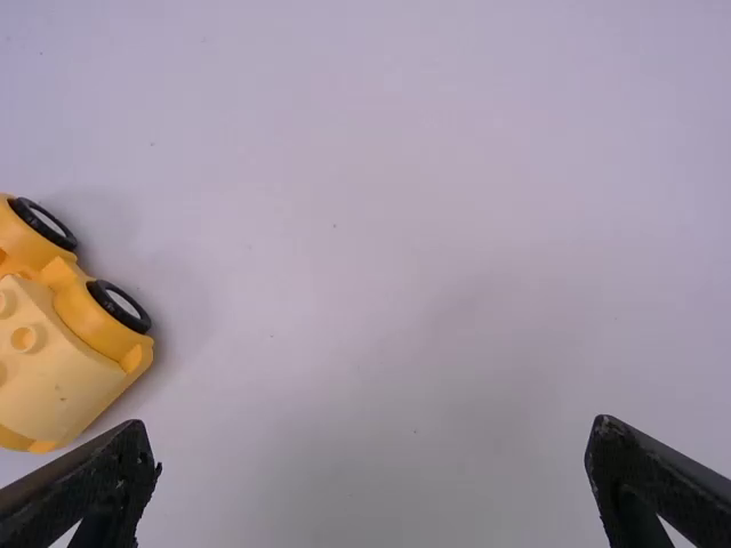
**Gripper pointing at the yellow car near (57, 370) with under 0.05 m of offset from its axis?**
no

